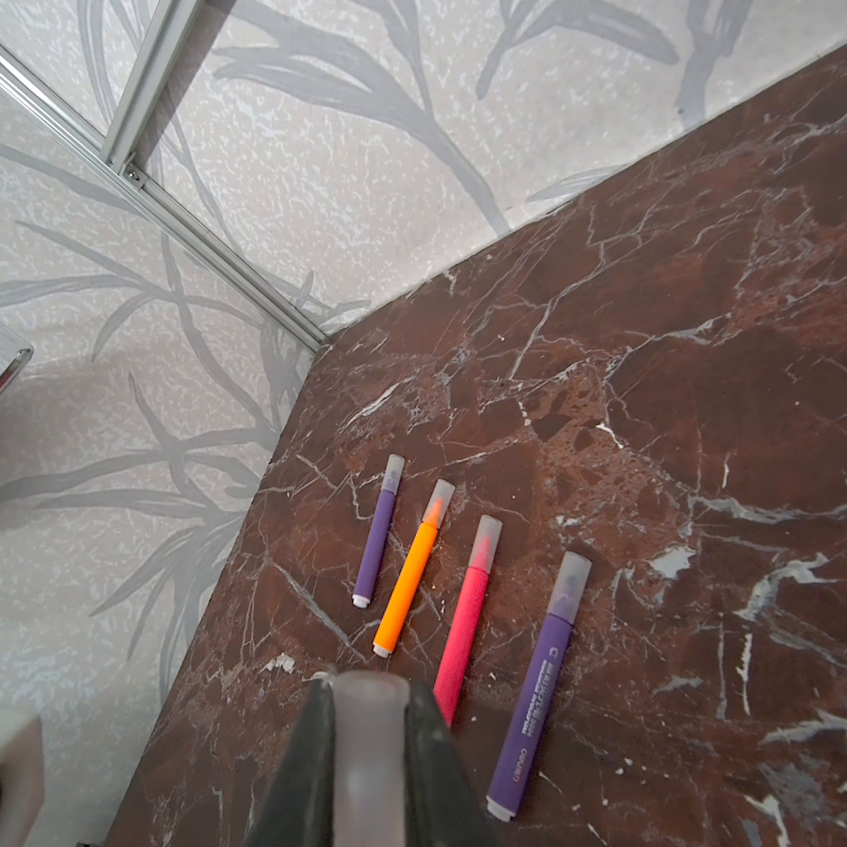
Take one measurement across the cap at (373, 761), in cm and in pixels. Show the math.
Physical size ≈ 1.0 cm
Opposite edges: (334, 761), (403, 761)
Size in the image = 403 - 334 = 69 px
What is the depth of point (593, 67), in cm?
43.7
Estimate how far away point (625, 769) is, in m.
0.223
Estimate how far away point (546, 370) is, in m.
0.393
